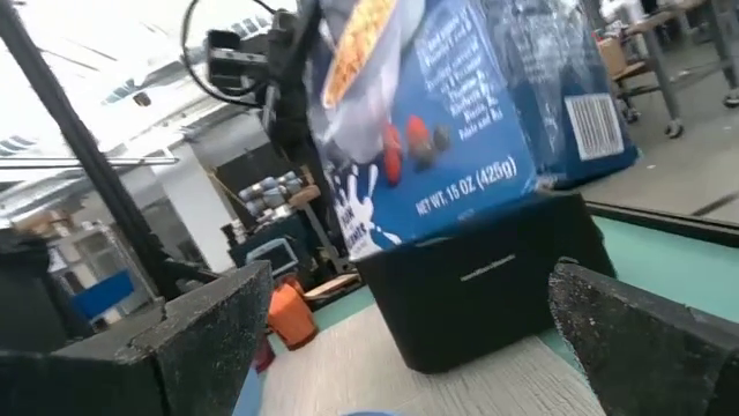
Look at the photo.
the barcode seen at (x=591, y=109) in-plane end effector correction (mm; positive means right and up): (75, 42)
the barcode seen at (x=591, y=109) forward offset from fingertips along the gripper's pointing direction (mm): 52
